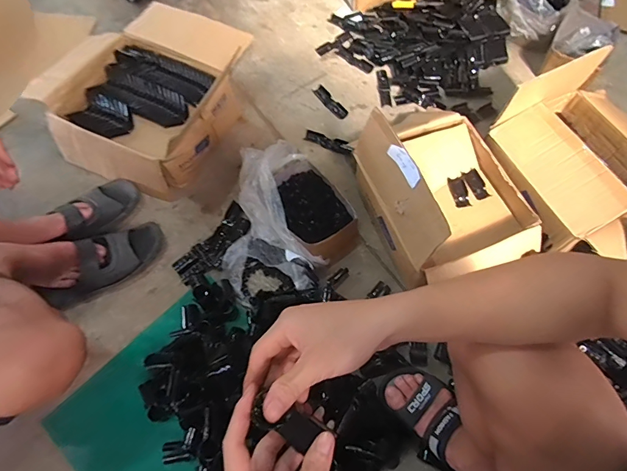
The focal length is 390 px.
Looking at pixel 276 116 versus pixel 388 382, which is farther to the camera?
pixel 276 116

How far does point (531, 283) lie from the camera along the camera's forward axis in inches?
13.77

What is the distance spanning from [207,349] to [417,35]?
38.53 inches

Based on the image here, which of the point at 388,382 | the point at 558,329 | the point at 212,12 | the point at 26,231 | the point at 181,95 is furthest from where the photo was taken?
the point at 212,12

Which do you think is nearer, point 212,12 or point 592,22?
point 592,22

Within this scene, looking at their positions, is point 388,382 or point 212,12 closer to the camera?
point 388,382

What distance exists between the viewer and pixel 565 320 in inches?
13.50

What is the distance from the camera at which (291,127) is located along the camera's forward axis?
41.60 inches

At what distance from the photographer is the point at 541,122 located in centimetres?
80.9

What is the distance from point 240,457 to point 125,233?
70.7 centimetres

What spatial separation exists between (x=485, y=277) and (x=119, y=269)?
79.0cm

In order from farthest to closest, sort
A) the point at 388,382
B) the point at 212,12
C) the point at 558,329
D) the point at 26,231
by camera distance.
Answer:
the point at 212,12
the point at 26,231
the point at 388,382
the point at 558,329

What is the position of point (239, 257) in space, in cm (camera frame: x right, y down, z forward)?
(-15.9, 4.8, 87.9)

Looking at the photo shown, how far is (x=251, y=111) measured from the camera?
3.540 feet

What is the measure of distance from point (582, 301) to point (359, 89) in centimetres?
89.2

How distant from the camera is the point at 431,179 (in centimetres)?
86.9

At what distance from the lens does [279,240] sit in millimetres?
856

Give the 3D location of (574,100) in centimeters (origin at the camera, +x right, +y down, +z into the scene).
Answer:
(62.8, -32.5, 88.9)

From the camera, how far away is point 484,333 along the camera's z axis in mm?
355

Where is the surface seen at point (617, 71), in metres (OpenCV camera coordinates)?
(0.873, -0.472, 1.049)

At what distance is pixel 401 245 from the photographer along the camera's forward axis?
0.772 meters

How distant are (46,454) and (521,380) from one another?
2.759ft

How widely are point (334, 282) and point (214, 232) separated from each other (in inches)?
12.18
